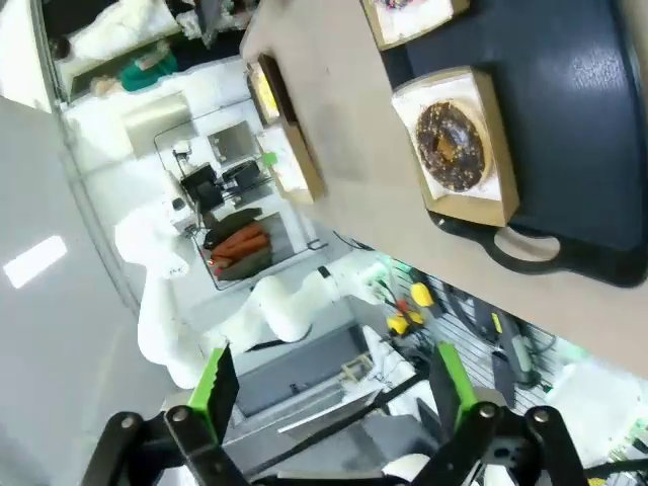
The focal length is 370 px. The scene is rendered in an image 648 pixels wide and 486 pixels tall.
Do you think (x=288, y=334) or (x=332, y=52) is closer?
(x=332, y=52)

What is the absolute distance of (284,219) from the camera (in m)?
4.395

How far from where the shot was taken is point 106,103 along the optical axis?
11.246 feet

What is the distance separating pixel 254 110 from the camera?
3.937m

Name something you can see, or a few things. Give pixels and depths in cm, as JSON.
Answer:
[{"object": "chocolate donut", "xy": [452, 143], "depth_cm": 33.0}]

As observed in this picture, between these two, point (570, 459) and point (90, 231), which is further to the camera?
point (90, 231)

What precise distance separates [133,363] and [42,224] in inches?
61.61

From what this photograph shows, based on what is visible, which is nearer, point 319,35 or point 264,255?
point 319,35

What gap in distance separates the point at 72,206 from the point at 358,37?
12.356 feet

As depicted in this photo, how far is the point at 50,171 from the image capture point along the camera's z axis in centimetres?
283.7

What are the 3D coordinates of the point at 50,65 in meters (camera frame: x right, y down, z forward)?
(-3.209, -2.171, 3.009)

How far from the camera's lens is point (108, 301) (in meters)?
3.208

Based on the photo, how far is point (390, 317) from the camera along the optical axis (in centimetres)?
109.2

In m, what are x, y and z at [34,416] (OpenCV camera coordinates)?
(-1.725, 0.981, 1.524)

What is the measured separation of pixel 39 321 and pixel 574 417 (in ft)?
9.392

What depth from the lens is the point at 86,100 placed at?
3.342 metres

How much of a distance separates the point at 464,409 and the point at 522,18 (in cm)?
28.4

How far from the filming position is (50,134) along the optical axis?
300.0 centimetres
